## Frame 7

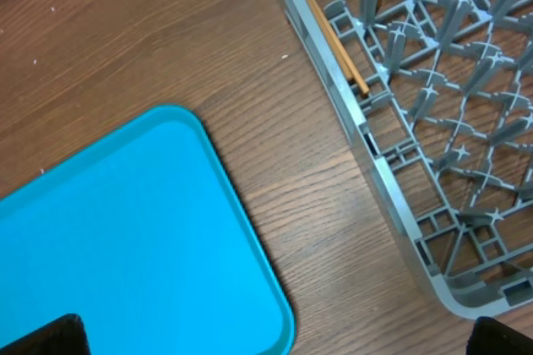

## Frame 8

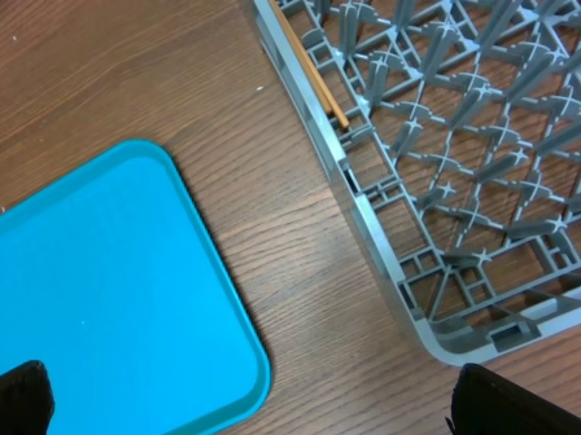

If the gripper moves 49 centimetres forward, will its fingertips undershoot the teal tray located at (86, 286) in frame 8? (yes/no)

No

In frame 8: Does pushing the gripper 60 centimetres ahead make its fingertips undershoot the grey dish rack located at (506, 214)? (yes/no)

No

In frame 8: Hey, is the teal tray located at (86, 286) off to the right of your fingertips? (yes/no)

No

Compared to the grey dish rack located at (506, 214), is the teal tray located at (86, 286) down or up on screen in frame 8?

Down

